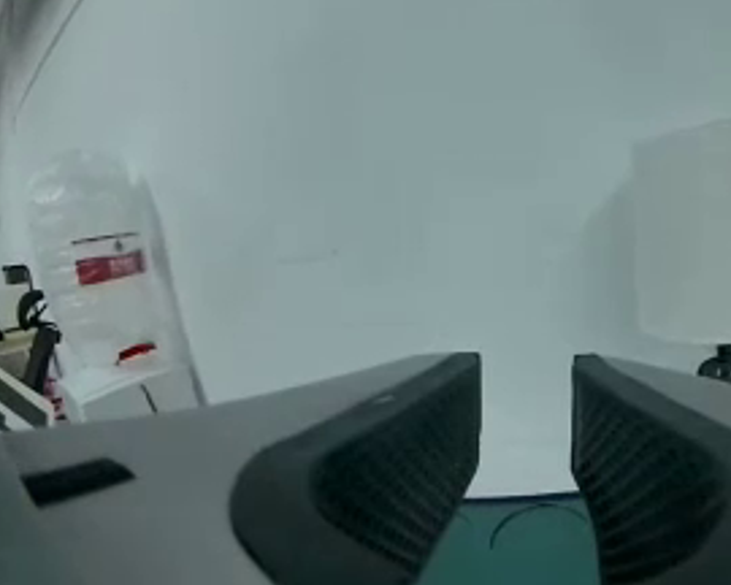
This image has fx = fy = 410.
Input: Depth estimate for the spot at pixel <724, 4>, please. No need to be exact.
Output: 24 cm
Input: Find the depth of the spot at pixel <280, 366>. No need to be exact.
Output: 87 cm
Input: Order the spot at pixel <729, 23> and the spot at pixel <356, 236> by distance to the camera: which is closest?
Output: the spot at pixel <729, 23>
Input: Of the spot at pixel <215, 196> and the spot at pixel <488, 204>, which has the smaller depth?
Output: the spot at pixel <488, 204>
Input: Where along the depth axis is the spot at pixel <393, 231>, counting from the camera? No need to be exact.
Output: 60 cm
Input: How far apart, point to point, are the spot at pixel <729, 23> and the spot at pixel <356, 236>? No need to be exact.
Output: 59 cm
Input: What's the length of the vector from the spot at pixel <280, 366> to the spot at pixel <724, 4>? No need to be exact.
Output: 93 cm
